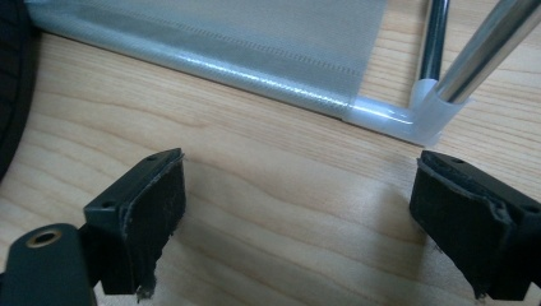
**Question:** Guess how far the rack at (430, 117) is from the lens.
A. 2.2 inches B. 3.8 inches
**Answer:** B.

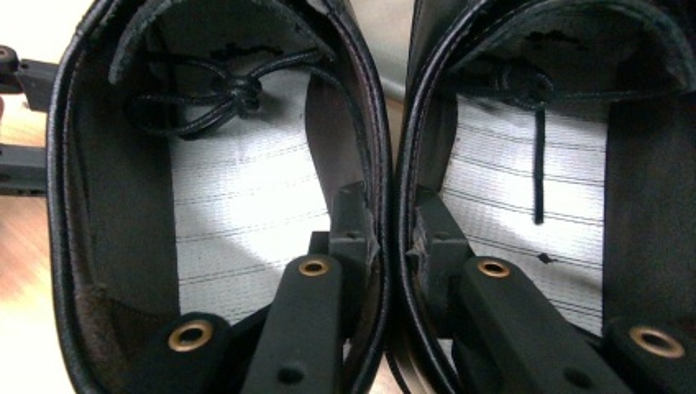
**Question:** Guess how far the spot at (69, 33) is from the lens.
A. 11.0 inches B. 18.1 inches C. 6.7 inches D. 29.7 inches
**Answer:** A.

